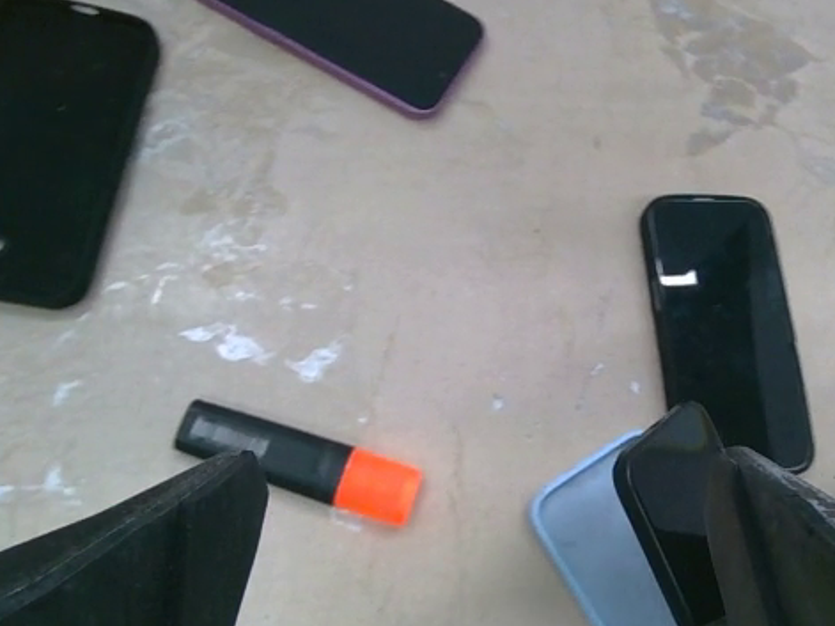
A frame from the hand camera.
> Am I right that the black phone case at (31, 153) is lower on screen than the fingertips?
no
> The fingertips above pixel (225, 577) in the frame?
yes
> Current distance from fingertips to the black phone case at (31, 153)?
12.2 in
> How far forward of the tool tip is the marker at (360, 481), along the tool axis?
3.7 in
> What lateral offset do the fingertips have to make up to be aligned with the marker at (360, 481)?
2.5 in left
